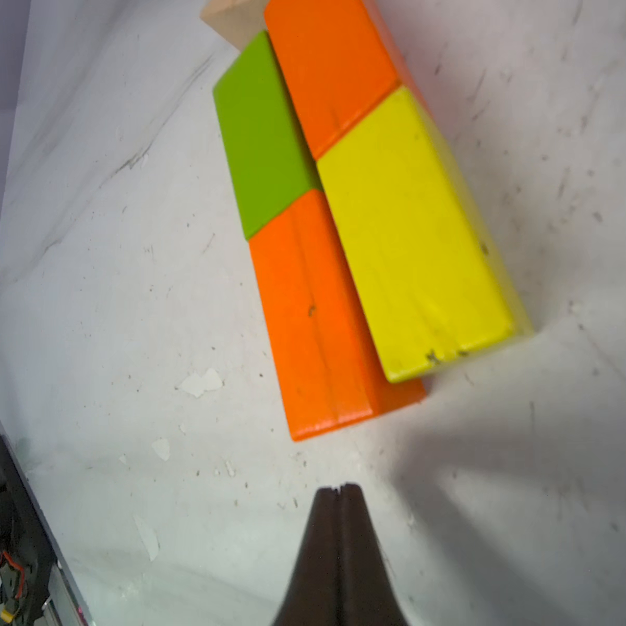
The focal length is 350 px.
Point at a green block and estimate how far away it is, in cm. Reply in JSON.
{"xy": [273, 168], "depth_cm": 10.7}
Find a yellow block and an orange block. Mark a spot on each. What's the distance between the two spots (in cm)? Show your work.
Yellow block: at (433, 283), depth ≈ 7.5 cm
Orange block: at (336, 387), depth ≈ 8.8 cm
Gap in the image plane ≈ 3.1 cm
Depth gap = 8.8 − 7.5 = 1.3 cm
Total distance = √(gap in the image plane² + depth gap²) = √(3.1² + 1.3²) = 3.4 cm
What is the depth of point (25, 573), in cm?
28.0
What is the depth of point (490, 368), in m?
0.095
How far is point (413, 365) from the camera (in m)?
0.077
